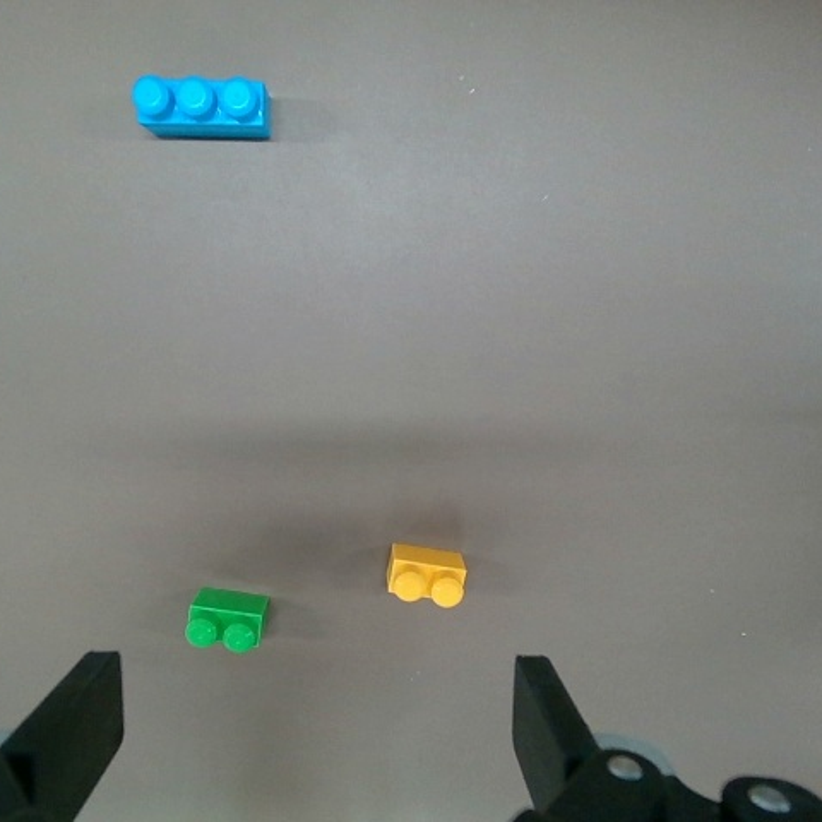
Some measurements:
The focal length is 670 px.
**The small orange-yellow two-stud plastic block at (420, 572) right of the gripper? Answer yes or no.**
Yes.

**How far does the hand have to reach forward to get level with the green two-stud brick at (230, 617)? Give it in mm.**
The along-axis distance from the fingertips to the green two-stud brick at (230, 617) works out to 386 millimeters.

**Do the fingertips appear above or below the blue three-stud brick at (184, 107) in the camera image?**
In the camera image, the fingertips are below the blue three-stud brick at (184, 107).

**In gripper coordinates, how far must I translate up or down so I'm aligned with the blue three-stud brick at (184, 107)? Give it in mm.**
For the arm to point straight at the blue three-stud brick at (184, 107), its up/down shift in the gripper's frame is 260 millimeters up.

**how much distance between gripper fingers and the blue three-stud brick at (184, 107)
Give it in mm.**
The Euclidean distance from the gripper fingertips to the blue three-stud brick at (184, 107) is 445 millimeters.

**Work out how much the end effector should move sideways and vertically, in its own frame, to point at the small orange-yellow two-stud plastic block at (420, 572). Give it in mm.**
To center the small orange-yellow two-stud plastic block at (420, 572) on the tool axis, the gripper moves 57 millimeters to the right and 101 millimeters down.

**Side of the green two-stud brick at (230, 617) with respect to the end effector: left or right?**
With respect to the fingers, the green two-stud brick at (230, 617) is located on the left.

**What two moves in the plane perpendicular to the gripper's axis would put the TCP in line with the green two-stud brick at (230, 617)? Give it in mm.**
The in-plane displacement from the gripper axis to the green two-stud brick at (230, 617) amounts to 103 millimeters to the left and 141 millimeters down.

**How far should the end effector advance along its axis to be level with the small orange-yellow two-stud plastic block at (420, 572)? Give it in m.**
The approach-axis offset between the TCP and the small orange-yellow two-stud plastic block at (420, 572) is 0.384 meters.

